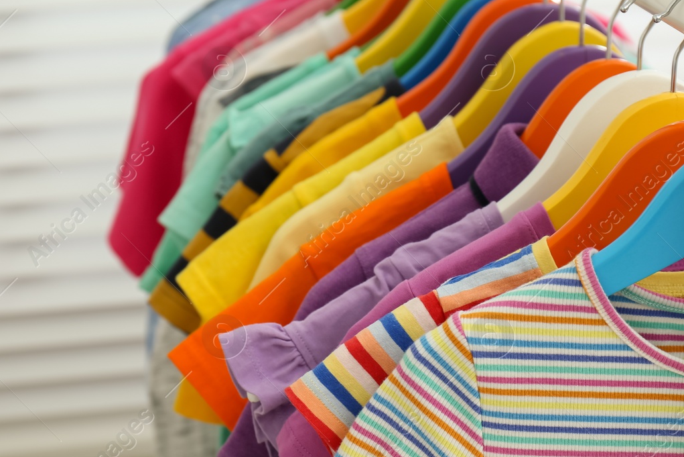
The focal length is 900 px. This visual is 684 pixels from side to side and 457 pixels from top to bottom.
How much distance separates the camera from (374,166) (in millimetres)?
842

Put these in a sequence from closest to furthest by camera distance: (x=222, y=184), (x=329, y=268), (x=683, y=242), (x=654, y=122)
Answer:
(x=683, y=242) → (x=654, y=122) → (x=329, y=268) → (x=222, y=184)

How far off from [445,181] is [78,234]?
1577 millimetres

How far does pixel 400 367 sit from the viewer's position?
1.98 ft

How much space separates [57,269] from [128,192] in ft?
3.17

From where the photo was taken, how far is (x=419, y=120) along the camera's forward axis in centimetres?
87

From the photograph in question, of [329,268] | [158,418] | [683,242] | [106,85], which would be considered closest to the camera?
[683,242]

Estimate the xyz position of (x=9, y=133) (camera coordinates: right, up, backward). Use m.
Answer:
(-0.78, 0.22, -2.11)

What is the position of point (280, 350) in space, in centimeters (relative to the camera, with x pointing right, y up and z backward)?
(-5, -9, -70)

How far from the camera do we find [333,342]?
0.70 meters

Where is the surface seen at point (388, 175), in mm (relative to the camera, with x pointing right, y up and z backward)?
(44, 49, -834)

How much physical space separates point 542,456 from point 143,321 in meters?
1.78

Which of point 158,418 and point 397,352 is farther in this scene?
point 158,418

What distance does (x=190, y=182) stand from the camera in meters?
1.08

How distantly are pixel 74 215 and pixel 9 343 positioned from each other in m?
0.37

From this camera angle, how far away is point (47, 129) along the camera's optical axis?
6.95 feet

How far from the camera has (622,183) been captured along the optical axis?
624mm

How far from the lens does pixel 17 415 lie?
91.2 inches

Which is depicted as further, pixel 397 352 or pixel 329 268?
pixel 329 268

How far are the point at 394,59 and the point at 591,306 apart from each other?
51 cm

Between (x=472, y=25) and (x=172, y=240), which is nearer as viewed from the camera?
(x=472, y=25)

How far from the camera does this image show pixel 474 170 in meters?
0.78

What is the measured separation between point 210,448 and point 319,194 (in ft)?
2.09
